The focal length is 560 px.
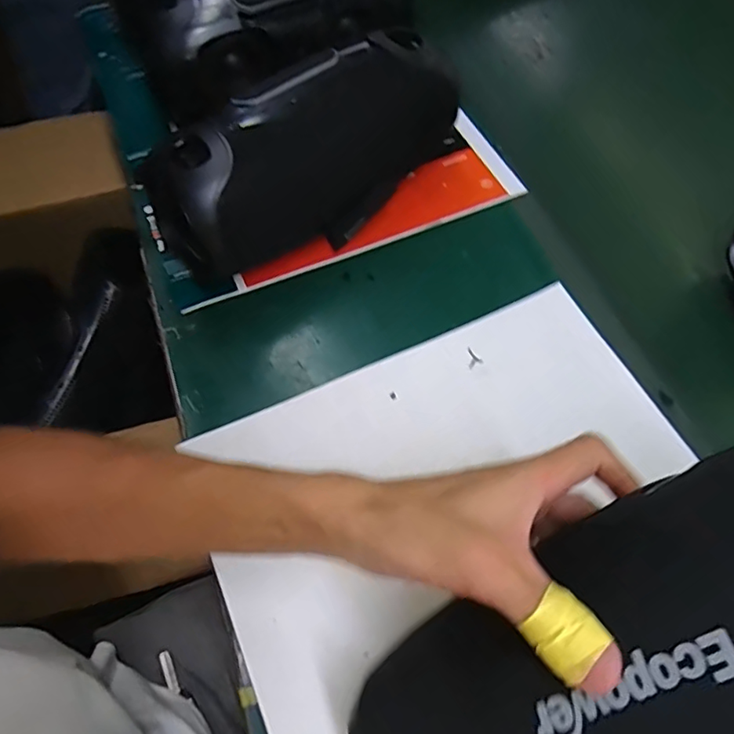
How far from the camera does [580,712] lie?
0.22m

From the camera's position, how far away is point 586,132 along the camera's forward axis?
809 mm

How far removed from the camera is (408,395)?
0.47 metres

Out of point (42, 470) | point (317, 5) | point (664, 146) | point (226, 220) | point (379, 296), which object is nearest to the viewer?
point (42, 470)

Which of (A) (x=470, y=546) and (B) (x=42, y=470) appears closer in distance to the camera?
(A) (x=470, y=546)

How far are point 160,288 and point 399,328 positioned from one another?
0.753ft

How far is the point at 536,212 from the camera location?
0.58 m

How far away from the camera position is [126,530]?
1.005ft

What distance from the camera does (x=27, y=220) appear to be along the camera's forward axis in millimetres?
786

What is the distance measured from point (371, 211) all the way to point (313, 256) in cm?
7.0

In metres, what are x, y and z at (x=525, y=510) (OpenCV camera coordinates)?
(0.074, 0.067, 0.259)

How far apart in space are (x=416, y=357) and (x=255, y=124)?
0.768 ft

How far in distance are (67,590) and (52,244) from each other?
0.49 meters

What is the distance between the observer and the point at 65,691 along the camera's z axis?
32.5cm

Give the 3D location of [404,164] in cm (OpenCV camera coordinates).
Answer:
(3.5, -19.2, 53.0)

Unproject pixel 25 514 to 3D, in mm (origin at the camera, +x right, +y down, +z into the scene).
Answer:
(-186, 80, 304)

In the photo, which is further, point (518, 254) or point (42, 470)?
point (518, 254)

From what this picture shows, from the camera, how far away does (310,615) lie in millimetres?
395

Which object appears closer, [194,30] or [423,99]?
[423,99]

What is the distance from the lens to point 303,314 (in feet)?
1.67

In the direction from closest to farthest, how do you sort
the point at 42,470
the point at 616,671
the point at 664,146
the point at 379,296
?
the point at 616,671 → the point at 42,470 → the point at 379,296 → the point at 664,146

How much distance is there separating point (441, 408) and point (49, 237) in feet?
2.19

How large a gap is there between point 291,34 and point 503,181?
26.9 cm
